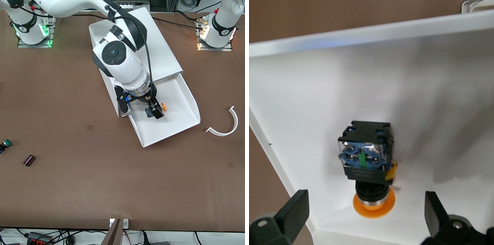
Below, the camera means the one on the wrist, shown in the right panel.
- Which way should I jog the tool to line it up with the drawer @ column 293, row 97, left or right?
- Left.
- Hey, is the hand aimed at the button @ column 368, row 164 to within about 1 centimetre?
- No
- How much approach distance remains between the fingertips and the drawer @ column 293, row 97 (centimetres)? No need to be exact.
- 3 centimetres ahead.
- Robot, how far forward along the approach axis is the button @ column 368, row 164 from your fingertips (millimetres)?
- Roughly 6 millimetres ahead of the tips.
